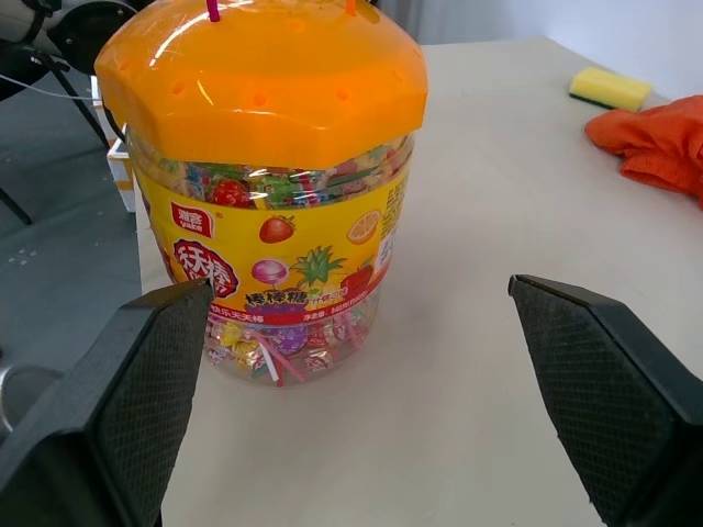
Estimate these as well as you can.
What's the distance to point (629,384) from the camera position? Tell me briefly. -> 2.5 in from the camera.
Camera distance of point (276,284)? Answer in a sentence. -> That's 7.7 in.
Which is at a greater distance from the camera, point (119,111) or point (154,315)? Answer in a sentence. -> I think point (119,111).
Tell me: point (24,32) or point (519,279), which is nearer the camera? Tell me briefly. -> Point (519,279), I think.
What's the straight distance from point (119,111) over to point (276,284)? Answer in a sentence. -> They're about 3.6 in apart.
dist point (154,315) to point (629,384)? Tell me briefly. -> About 2.9 in.
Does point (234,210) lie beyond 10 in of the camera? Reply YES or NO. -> NO
